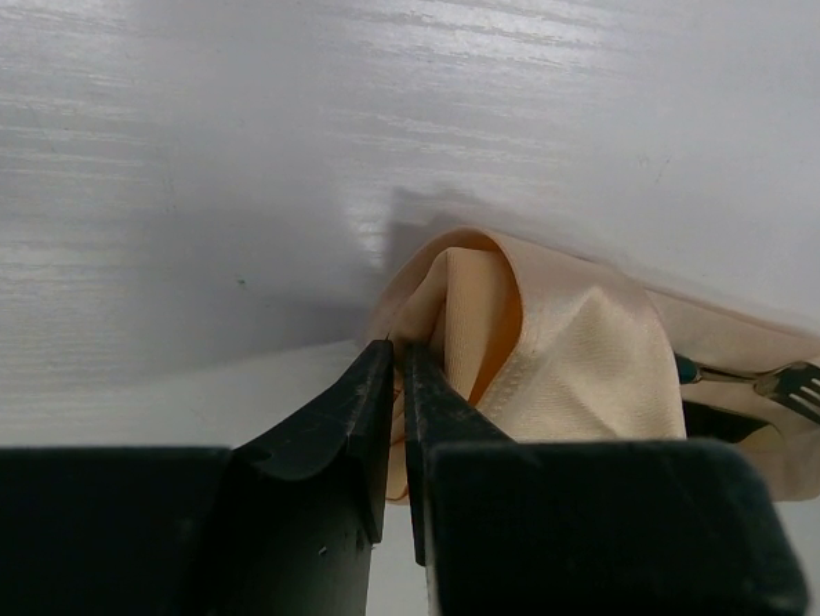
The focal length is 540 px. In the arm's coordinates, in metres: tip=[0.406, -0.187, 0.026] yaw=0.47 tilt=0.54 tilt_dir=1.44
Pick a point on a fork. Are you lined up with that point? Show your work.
Fork: pixel (806, 388)
Going straight down, the gripper lands at: (386, 331)
Offset right in the image ≈ 0.165 m
Offset up in the image ≈ -0.048 m
Image right, in the arm's axes = (cos(yaw), sin(yaw)) = (cos(0.47), sin(0.47)) = (0.892, 0.453)
Image up, in the arm's axes = (-sin(yaw), cos(yaw)) = (-0.453, 0.892)
Move = offset right · image right + offset up · image up = 0.165 · (0.892, 0.453) + (-0.048) · (-0.453, 0.892) = (0.169, 0.032) m
Goal = tip + move = (0.406, -0.187) + (0.169, 0.032) = (0.575, -0.155) m
Length of the move = √(0.169² + 0.032²) = 0.172 m
Lined up (within 0.02 m)? 0.172 ≥ 0.02, so no
